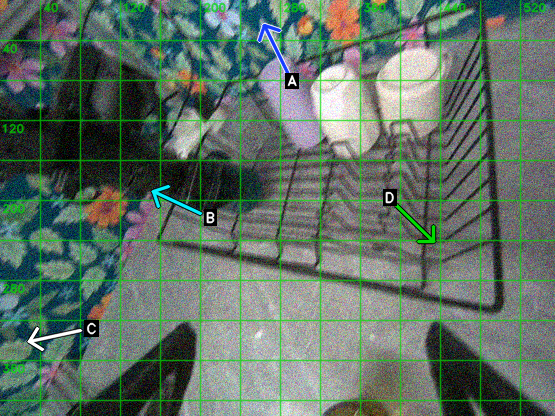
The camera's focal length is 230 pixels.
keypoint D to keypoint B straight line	35.8 cm
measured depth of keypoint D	28.3 cm
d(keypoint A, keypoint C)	85.0 cm
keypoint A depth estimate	49.5 cm
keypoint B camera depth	30.5 cm
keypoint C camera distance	61.4 cm
